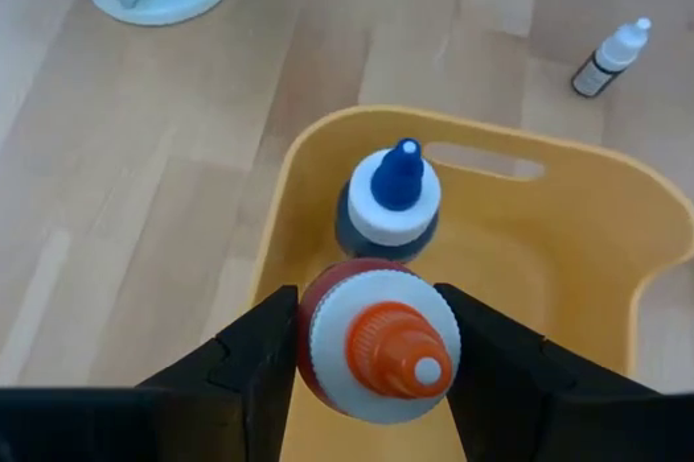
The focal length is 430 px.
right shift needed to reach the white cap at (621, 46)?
Yes.
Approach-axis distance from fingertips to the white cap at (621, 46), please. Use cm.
13.6
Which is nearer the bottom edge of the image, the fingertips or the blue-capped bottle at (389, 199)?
The fingertips.
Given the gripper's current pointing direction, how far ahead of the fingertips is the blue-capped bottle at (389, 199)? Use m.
0.021
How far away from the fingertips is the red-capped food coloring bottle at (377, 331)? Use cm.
3.9
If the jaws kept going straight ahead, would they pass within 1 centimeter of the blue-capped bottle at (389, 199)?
No.
